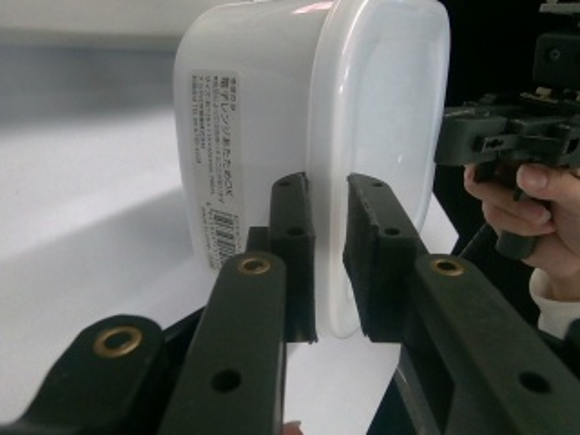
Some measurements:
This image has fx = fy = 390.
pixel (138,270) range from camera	20 cm
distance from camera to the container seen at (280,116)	13 cm
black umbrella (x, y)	not in the image
